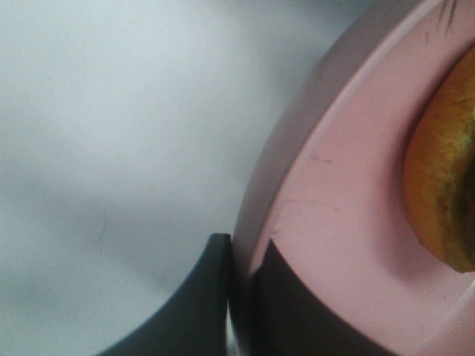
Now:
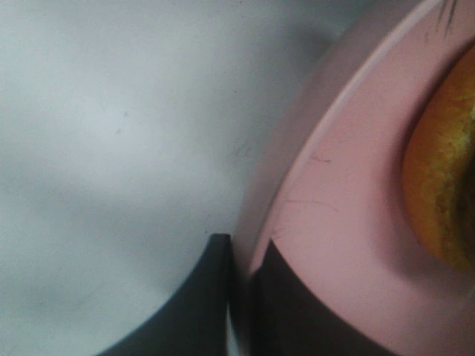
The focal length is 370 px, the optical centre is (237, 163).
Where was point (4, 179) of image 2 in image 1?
[214, 150]
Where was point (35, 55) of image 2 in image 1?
[246, 62]
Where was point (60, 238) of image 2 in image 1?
[237, 197]
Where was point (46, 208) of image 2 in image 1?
[233, 173]
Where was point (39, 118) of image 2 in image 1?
[241, 107]
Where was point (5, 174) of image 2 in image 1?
[215, 146]
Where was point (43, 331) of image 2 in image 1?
hidden
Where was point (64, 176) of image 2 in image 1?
[248, 150]
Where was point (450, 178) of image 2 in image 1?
moved
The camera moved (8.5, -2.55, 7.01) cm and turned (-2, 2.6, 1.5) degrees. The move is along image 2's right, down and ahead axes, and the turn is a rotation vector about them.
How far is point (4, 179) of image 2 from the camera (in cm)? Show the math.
In image 1: (214, 150)
Lens distortion: small
Without the rotation = (214, 150) rotated by (2, -2.6, -1.5) degrees = (197, 138)
Parallax in x = 197 - 4 = 193 px
Pixels from centre = 197 - 237 = -40 px
Depth = (focal length · move right - pixels from centre · move ahead) / parallax = (370 · 8.5 - (-40) · 7.01) / 193 = (3145 - (-280.4)) / 193 = 3425.4 / 193 = 17.7 cm
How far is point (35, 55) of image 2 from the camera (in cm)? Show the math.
In image 1: (246, 62)
Lens distortion: small
Without the rotation = (246, 62) rotated by (2, -2.6, -1.5) degrees = (226, 48)
Parallax in x = 226 - 35 = 191 px
Pixels from centre = 226 - 237 = -11 px
Depth = (focal length · move right - pixels from centre · move ahead) / parallax = (370 · 8.5 - (-11) · 7.01) / 191 = (3145 - (-77.11)) / 191 = 3222.11 / 191 = 16.9 cm
